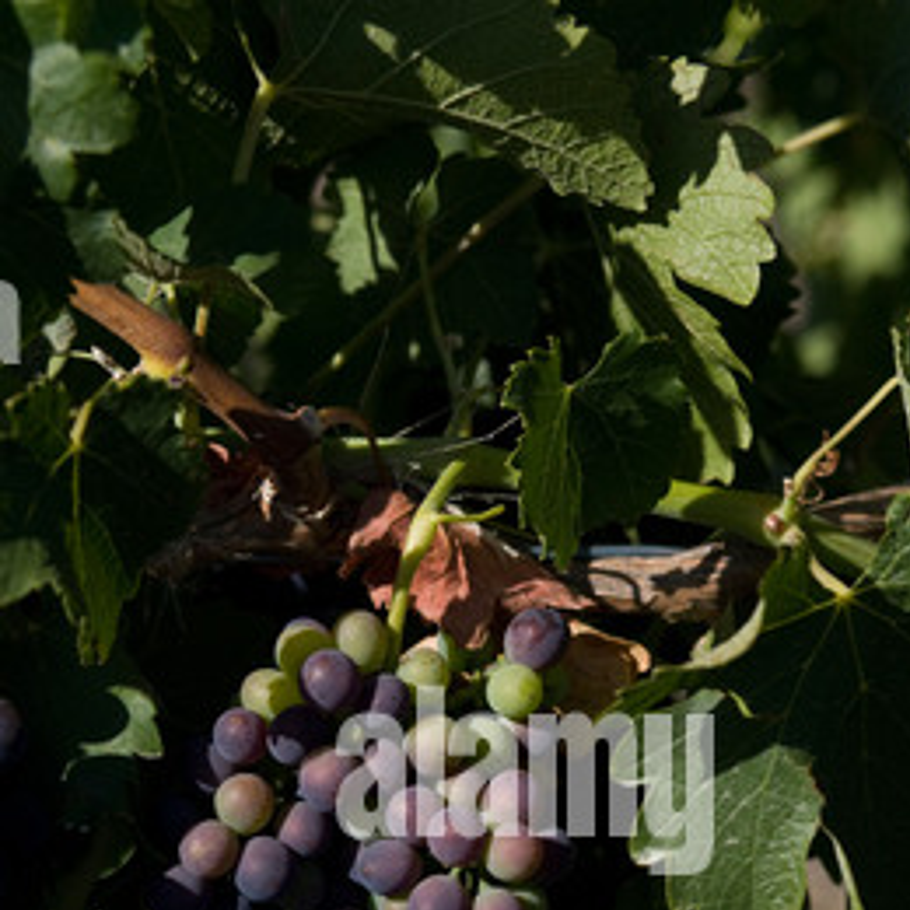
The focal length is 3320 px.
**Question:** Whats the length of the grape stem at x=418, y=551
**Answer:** My estimate is 5.0 cm.

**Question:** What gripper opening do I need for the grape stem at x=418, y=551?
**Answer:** About 0.6 cm.

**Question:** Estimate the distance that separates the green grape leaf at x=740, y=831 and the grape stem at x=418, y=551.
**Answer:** My estimate is 10.1 cm.

